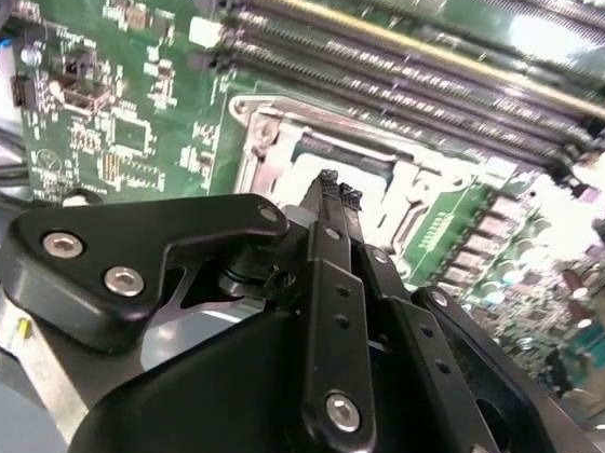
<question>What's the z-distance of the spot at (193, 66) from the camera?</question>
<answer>5.8 in</answer>
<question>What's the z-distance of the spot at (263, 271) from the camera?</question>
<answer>4.2 in</answer>
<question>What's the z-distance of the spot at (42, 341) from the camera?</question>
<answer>2.7 in</answer>
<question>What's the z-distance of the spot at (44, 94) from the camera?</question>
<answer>7.2 in</answer>
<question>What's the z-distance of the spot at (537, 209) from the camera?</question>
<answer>7.2 in</answer>
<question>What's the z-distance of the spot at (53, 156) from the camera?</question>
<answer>7.9 in</answer>
